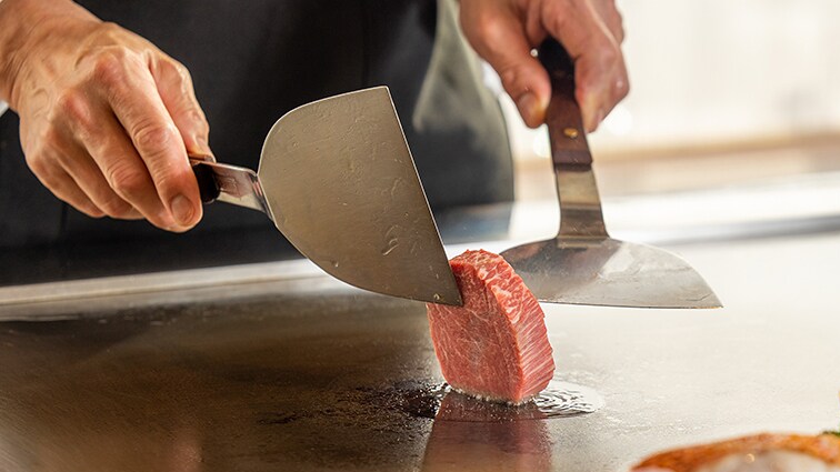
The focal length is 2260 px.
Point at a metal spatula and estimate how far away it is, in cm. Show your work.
Position in the image: (345, 196)
Edge pixels: (267, 138), (460, 295)
Size in the image = √((460 - 267)² + (295 - 138)²) = 249 px
Actual size ≈ 11.5 cm
Depth = focal length × actual size / size in the image = 2260 × 11.5 / 249 = 104.4 cm
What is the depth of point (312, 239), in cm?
104.8
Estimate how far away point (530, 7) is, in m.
1.38
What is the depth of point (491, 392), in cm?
103.6
